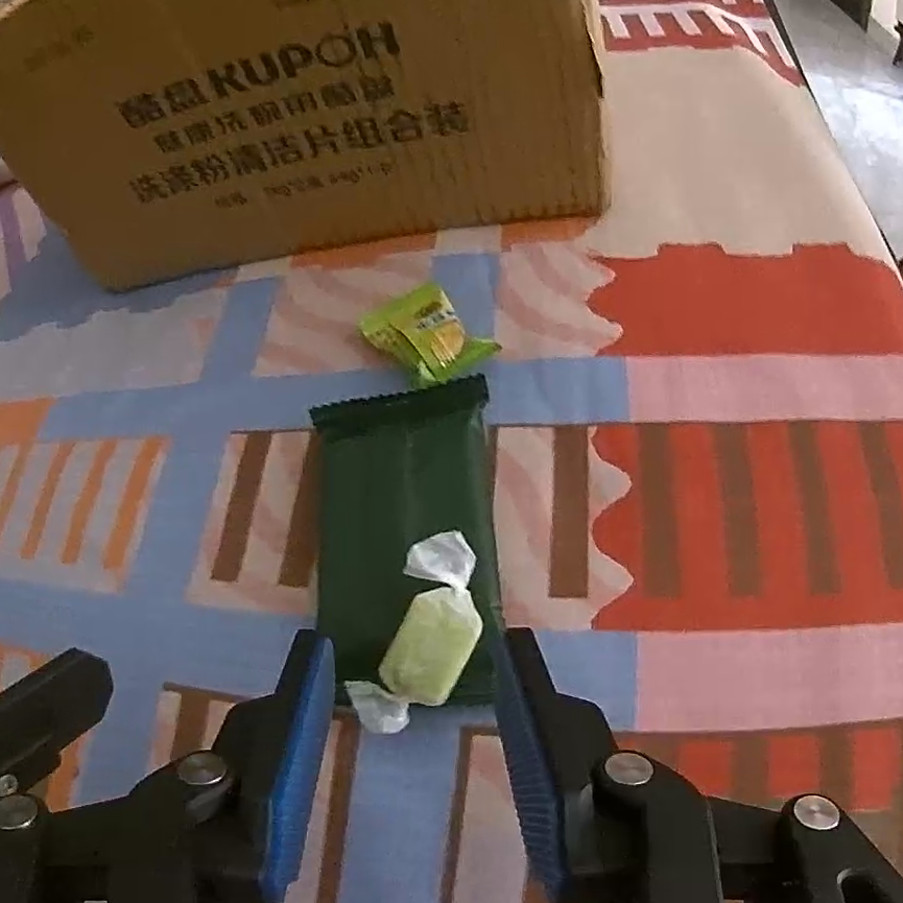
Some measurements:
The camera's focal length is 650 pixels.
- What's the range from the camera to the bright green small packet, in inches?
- The distance between the lens and the bright green small packet is 7.7 inches.
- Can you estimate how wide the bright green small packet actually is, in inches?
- The physical width of the bright green small packet comes out to 1.0 inches.
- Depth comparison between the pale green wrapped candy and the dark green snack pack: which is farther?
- Seen from the camera, of the pale green wrapped candy and the dark green snack pack the further one is the dark green snack pack.
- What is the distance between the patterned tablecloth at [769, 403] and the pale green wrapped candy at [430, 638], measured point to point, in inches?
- In the real scene, the patterned tablecloth and the pale green wrapped candy are separated by 4.7 inches, point to point.
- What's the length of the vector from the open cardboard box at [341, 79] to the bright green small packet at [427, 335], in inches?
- distance from the open cardboard box to the bright green small packet is roughly 3.5 inches
